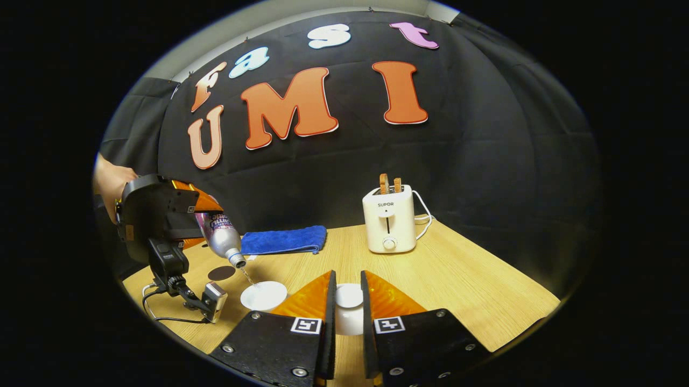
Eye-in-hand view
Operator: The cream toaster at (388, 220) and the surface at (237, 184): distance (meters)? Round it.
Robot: 0.59
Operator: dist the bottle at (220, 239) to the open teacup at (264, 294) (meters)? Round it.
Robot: 0.11
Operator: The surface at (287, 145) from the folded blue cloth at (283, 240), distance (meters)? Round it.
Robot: 0.37
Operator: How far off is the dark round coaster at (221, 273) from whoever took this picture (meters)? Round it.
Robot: 0.34
